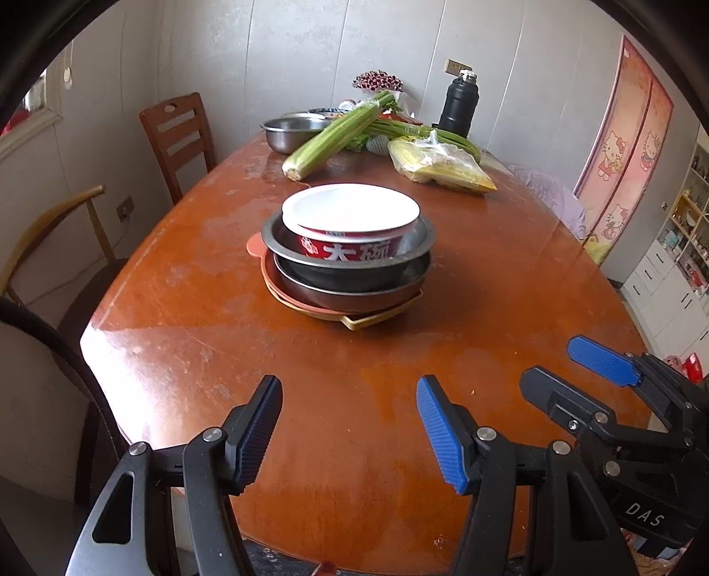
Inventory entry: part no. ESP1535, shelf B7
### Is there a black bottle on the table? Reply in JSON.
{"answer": "yes"}

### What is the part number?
ESP1535

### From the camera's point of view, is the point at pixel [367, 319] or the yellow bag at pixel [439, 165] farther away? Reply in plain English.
Farther: the yellow bag

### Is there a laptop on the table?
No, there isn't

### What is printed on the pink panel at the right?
Cartoon cats

